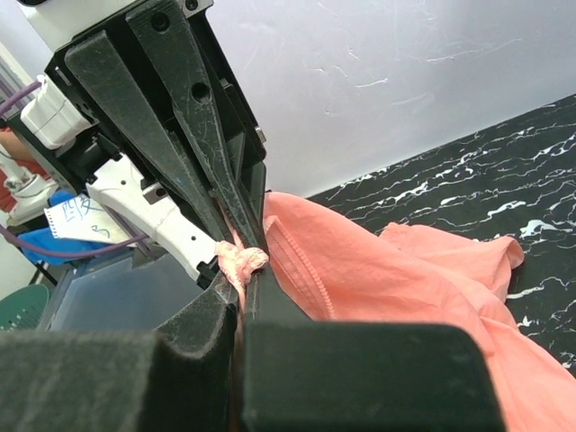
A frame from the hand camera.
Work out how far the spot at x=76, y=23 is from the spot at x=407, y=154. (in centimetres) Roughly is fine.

Around 69 cm, point to point.

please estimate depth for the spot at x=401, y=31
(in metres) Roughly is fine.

That's 0.67 m.

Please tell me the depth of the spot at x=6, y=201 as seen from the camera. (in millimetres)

Roughly 1310 mm from the viewpoint.

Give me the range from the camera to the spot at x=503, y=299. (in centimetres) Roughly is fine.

Roughly 47 cm from the viewpoint.

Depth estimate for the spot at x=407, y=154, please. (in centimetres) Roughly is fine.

Around 77 cm.

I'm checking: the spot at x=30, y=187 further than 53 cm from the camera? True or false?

true

